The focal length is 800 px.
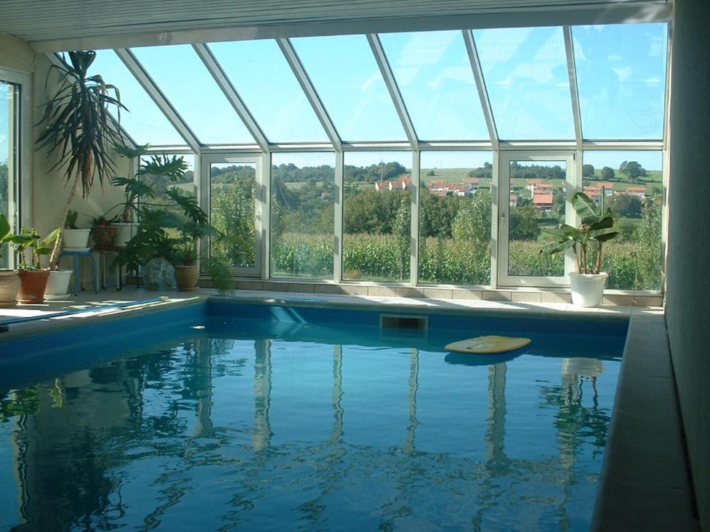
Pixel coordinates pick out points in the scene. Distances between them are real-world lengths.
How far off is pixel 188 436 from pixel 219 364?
264 centimetres

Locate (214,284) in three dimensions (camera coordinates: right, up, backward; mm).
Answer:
(-2153, -279, -12321)

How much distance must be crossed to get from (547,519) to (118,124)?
398 inches

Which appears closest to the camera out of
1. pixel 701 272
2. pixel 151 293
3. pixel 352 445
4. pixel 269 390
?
pixel 701 272

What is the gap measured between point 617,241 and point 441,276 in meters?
2.59

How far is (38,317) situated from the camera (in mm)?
8452

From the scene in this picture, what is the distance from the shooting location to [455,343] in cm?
871

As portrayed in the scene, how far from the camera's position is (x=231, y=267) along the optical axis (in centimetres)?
1304

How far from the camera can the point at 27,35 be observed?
10239 millimetres

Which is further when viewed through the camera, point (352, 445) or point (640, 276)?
point (640, 276)

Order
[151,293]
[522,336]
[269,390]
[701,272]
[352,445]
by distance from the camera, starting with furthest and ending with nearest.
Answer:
[151,293] > [522,336] > [269,390] > [352,445] > [701,272]

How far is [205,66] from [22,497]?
830 cm

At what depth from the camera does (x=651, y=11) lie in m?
8.04

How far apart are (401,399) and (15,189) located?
690 centimetres

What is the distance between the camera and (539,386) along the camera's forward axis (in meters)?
6.86

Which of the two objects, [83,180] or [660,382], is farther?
[83,180]

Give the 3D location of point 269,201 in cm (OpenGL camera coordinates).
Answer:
(-137, 104, -1296)

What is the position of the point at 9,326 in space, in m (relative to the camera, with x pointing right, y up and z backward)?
(-3.35, -0.59, -7.78)

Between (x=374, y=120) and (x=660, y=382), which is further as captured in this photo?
(x=374, y=120)

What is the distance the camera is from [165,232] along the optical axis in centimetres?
1203

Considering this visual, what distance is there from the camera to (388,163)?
12368 millimetres

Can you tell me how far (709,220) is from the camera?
109 inches

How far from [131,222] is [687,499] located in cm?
1053
